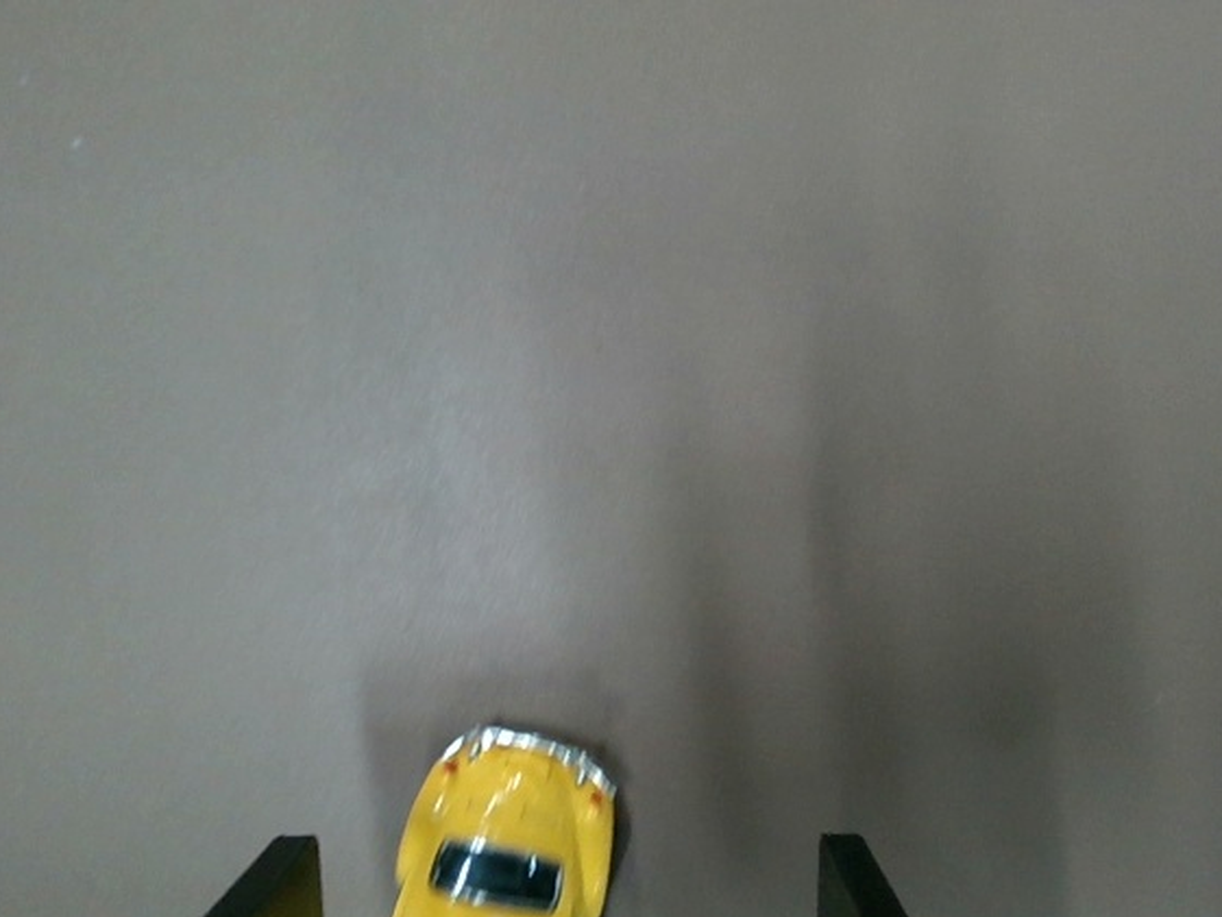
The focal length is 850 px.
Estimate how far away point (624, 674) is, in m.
0.195
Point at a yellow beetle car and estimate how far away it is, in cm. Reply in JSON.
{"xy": [493, 894], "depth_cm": 16.7}
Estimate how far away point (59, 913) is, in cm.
19.7
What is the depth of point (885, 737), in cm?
19.4
